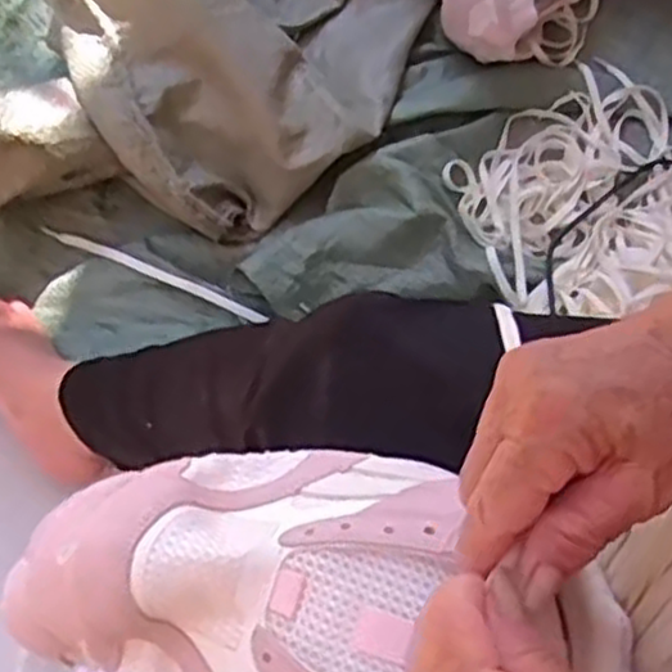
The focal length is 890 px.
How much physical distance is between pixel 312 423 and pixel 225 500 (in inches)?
3.02

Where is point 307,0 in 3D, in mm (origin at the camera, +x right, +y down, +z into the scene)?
(-28, -331, 861)

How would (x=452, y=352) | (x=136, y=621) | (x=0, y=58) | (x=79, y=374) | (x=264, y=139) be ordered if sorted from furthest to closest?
1. (x=0, y=58)
2. (x=264, y=139)
3. (x=79, y=374)
4. (x=452, y=352)
5. (x=136, y=621)

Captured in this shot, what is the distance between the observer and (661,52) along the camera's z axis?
2.868 ft

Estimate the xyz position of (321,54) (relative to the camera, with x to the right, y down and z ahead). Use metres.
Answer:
(-0.013, -0.265, 0.823)

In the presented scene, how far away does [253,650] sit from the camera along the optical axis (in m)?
0.355

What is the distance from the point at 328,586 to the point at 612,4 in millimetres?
741

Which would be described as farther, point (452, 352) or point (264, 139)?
point (264, 139)

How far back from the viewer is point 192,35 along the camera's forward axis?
0.723m

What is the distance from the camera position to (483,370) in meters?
0.413

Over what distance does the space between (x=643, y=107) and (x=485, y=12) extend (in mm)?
195

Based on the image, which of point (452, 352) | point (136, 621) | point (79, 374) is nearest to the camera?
point (136, 621)

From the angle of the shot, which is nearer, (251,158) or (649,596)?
(649,596)

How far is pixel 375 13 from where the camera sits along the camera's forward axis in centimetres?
84.6

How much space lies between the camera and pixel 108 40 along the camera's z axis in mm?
743

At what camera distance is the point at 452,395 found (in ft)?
1.370

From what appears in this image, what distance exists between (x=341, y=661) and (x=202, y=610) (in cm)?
5.9

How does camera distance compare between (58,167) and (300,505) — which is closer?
(300,505)

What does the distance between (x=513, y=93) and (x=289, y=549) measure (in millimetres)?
609

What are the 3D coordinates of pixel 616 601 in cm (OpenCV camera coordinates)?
(11.6, 10.9, 37.0)

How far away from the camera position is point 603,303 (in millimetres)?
728

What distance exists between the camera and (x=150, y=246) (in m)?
0.790

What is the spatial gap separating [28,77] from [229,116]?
9.77 inches
